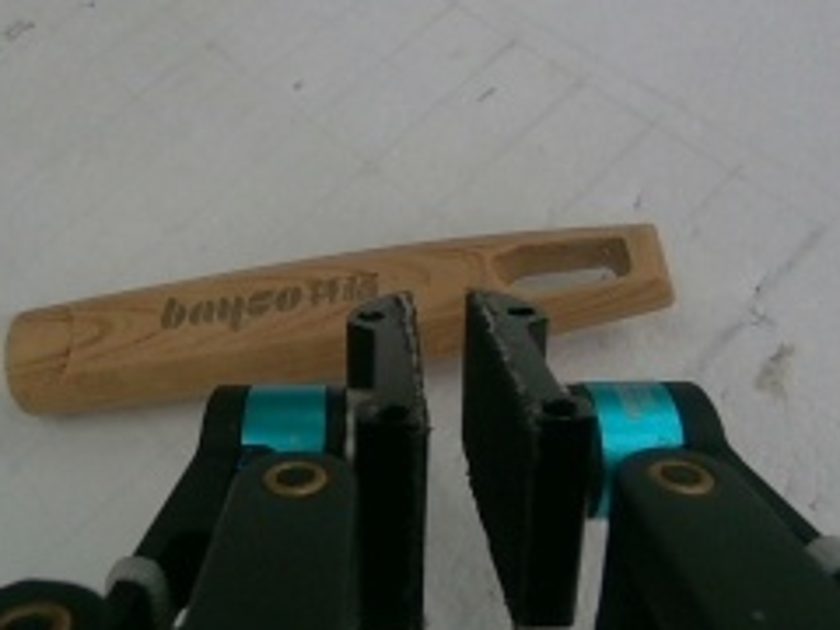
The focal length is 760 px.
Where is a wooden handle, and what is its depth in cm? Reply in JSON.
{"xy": [243, 327], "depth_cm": 13.1}
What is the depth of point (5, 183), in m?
0.18
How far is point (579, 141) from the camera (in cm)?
16.3
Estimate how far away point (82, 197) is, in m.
0.17
